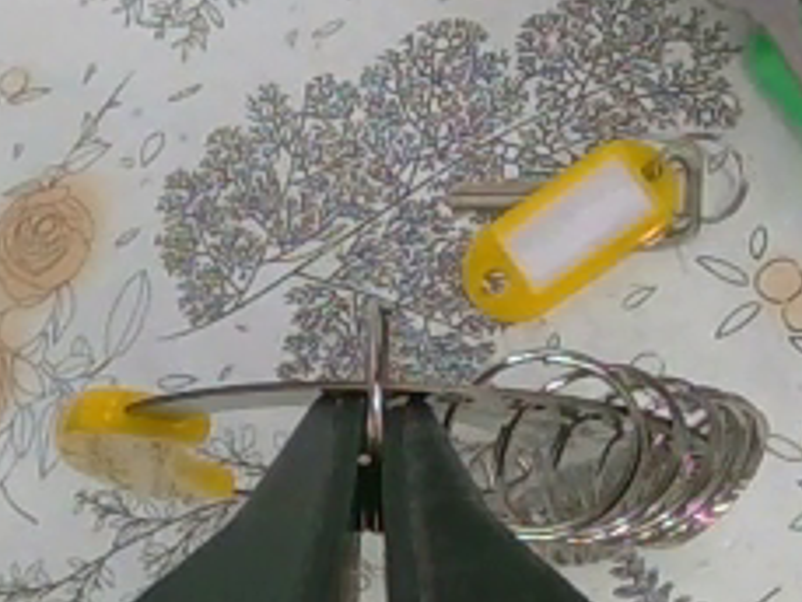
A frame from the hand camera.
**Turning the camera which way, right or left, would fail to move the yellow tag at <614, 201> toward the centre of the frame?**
Left.

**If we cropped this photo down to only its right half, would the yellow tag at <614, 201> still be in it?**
Yes.

